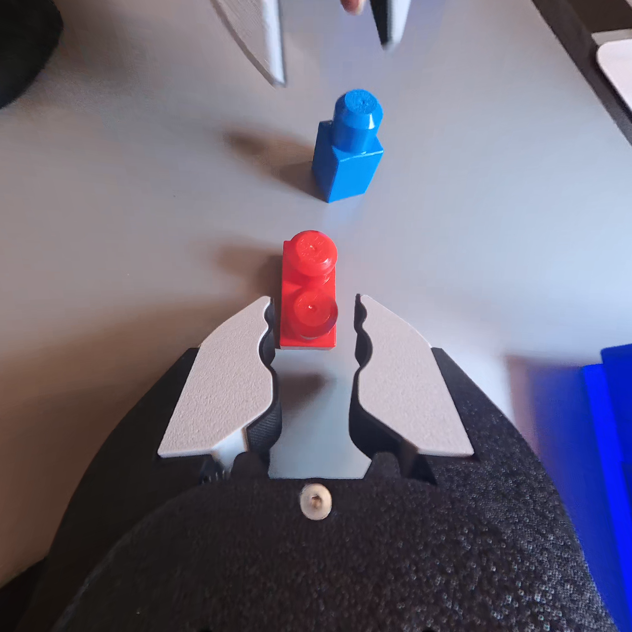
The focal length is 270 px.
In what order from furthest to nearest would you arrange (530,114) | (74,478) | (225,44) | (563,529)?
(530,114) → (225,44) → (74,478) → (563,529)

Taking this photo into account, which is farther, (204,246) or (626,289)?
(626,289)

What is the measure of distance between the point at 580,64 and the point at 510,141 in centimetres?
14.7

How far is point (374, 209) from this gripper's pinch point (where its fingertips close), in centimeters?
9.6

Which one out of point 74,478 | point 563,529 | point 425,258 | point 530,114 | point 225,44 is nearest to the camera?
point 563,529

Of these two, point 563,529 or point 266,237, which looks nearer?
point 563,529

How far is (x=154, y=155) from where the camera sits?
0.596 feet

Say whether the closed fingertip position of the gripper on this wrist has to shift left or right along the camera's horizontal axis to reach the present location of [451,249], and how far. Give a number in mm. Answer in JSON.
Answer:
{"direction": "right", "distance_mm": 99}

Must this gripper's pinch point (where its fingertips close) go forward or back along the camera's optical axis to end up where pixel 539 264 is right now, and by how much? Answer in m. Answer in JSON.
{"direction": "forward", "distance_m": 0.057}

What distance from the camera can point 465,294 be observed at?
0.187 meters

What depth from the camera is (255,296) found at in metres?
0.168

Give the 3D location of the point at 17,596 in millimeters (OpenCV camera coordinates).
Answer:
(-123, 115, 109)

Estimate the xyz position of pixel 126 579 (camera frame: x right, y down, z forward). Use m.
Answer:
(-0.029, 0.041, 0.041)

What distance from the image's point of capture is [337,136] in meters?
0.151

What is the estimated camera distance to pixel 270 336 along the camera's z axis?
10.4cm

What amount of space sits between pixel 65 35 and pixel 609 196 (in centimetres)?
45.1

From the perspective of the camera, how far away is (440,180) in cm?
20.9

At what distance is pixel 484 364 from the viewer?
176mm

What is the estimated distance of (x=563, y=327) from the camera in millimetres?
191

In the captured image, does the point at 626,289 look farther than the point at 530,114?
No

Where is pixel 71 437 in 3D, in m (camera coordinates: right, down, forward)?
(-0.126, 0.063, 0.136)

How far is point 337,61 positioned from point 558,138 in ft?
0.681

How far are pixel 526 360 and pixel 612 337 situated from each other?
0.075 metres

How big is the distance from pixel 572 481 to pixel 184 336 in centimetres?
25.3

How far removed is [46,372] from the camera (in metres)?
0.142

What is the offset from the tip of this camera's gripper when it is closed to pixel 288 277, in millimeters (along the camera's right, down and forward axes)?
(-15, -12, 0)

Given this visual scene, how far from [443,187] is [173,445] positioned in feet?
0.775
